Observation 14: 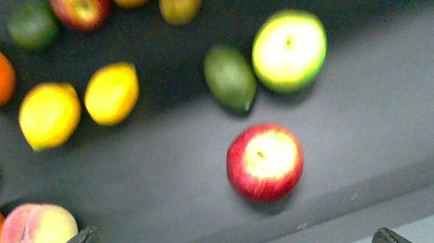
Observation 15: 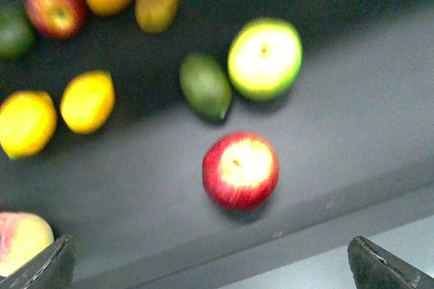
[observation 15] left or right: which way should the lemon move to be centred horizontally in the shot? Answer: Right.
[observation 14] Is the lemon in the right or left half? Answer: Left.
